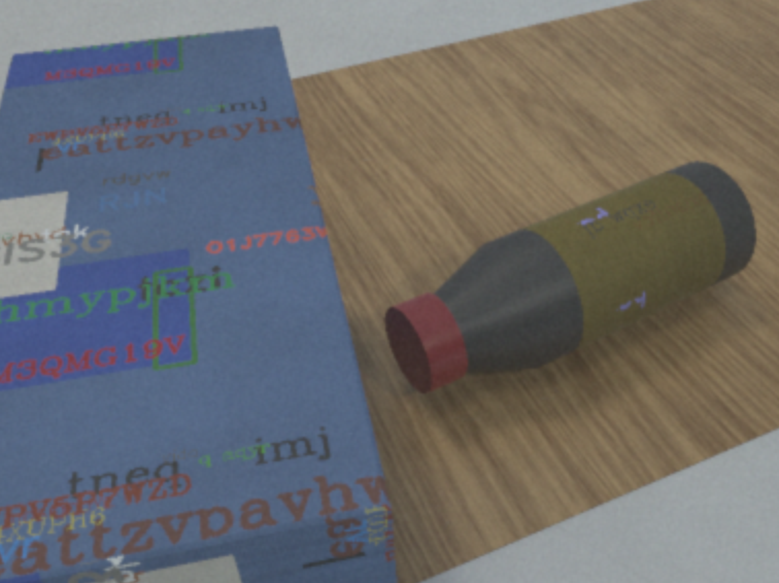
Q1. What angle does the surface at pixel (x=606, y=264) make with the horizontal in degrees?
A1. 41

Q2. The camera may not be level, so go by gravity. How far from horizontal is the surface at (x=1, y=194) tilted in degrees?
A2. 0

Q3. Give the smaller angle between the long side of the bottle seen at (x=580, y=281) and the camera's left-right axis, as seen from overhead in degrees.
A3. 29

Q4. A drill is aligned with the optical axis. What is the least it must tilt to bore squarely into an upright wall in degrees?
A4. 42

